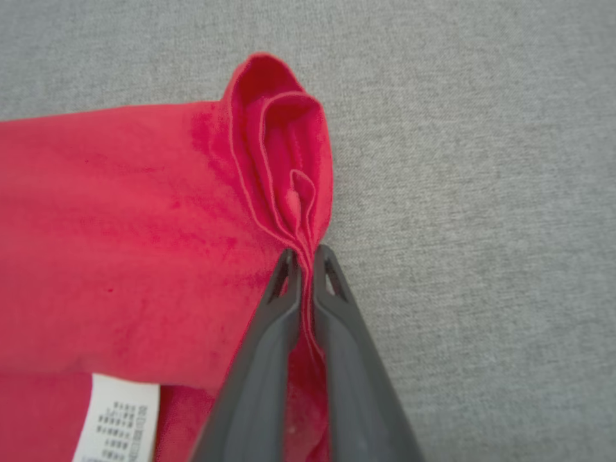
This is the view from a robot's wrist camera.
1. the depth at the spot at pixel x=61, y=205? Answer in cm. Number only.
10.9
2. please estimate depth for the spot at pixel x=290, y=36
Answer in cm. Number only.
13.8
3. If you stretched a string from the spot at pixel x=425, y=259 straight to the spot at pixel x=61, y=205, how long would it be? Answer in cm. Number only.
13.0
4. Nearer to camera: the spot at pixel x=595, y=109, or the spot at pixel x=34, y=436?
spot at pixel x=34, y=436
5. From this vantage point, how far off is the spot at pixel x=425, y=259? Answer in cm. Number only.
10.9
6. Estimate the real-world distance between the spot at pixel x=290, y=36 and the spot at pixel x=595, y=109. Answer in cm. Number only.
13.0
